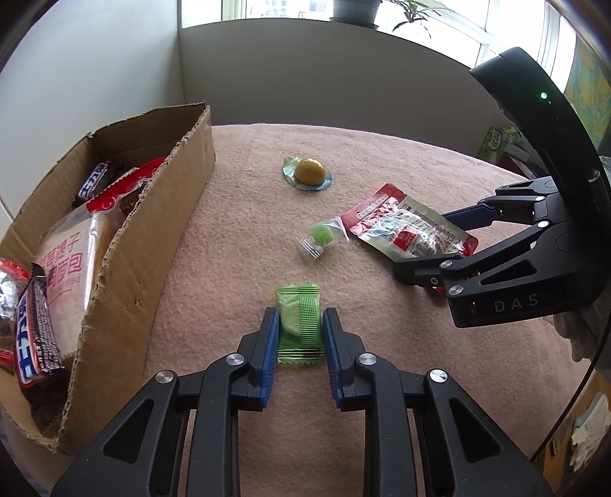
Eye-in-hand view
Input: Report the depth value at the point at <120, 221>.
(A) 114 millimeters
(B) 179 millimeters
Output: A
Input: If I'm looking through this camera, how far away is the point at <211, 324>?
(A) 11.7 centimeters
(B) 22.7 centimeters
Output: A
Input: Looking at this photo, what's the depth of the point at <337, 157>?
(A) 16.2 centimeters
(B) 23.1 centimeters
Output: B
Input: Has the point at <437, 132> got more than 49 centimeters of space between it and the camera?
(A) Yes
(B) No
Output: A
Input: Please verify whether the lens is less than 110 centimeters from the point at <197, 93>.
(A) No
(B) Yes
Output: B
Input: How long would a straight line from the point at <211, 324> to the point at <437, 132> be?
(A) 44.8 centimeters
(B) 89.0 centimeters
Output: B
